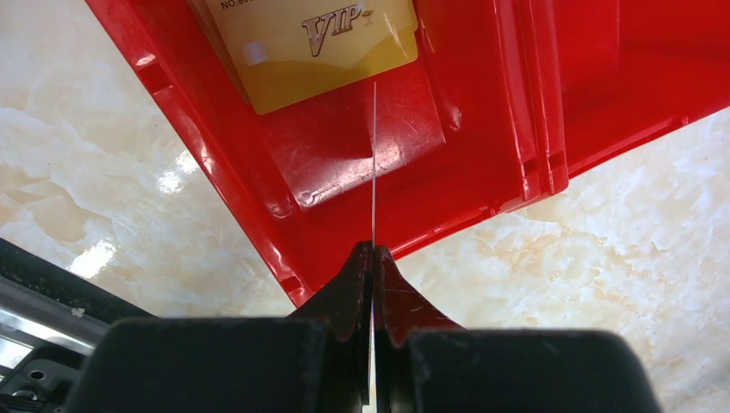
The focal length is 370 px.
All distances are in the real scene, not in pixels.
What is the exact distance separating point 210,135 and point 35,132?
121 millimetres

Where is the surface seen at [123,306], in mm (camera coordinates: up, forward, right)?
(-63, 231, -155)

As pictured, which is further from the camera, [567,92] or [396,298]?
[567,92]

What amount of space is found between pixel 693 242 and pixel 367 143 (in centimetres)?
33.2

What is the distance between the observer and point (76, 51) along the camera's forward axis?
0.163 metres

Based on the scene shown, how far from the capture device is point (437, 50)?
180 millimetres

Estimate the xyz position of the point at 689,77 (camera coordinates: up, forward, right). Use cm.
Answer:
(6.9, 19.5, 16.9)

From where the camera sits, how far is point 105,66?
0.169 metres

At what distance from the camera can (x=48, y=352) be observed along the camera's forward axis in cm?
22.8

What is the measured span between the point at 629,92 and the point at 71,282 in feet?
1.157

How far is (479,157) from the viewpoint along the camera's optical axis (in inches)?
7.58

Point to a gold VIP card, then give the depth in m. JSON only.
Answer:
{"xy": [314, 44], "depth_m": 0.171}

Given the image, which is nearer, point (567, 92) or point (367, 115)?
point (367, 115)

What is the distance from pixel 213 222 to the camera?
0.711 feet

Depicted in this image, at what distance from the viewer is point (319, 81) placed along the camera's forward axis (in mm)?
180

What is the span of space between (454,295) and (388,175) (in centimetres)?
12.4

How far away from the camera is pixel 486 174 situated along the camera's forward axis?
0.193 meters

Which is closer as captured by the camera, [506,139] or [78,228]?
[506,139]
